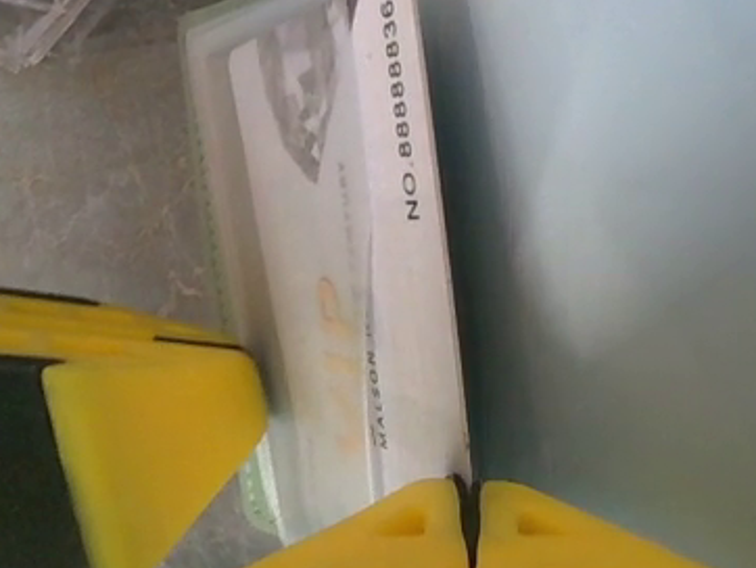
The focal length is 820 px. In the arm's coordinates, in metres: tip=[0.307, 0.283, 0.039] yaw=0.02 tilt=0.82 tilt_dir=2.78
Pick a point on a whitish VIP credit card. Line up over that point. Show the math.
Whitish VIP credit card: at (349, 226)
Spot straight below the gripper: (583, 467)
Offset right in the image ~ -0.027 m
Offset up in the image ~ 0.032 m
Image right, in the arm's axes = (cos(yaw), sin(yaw)) = (cos(0.02), sin(0.02)) = (1.000, 0.020)
Image up, in the arm's axes = (-sin(yaw), cos(yaw)) = (-0.020, 1.000)
Move = offset right * image right + offset up * image up = -0.027 * (1.000, 0.020) + 0.032 * (-0.020, 1.000) = (-0.028, 0.031) m
Goal = tip + move = (0.307, 0.283) + (-0.028, 0.031) = (0.279, 0.314) m
Length of the move = sqrt((-0.028)**2 + 0.031**2) = 0.042 m
Lined up before moving (within 0.02 m)? 0.042 >= 0.02, so no
